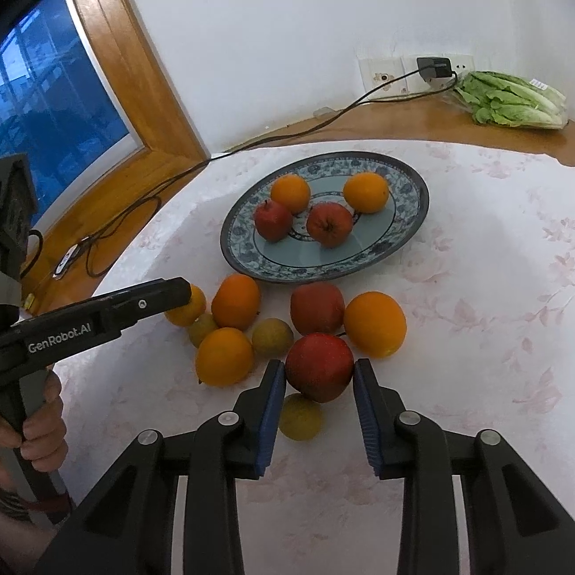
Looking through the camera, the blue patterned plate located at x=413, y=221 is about 17.7 cm away.
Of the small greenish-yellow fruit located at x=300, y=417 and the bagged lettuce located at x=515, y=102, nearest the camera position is the small greenish-yellow fruit.
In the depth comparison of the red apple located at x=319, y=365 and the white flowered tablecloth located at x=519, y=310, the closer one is the red apple.
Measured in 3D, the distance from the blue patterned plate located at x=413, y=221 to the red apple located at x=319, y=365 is 12.4 cm.
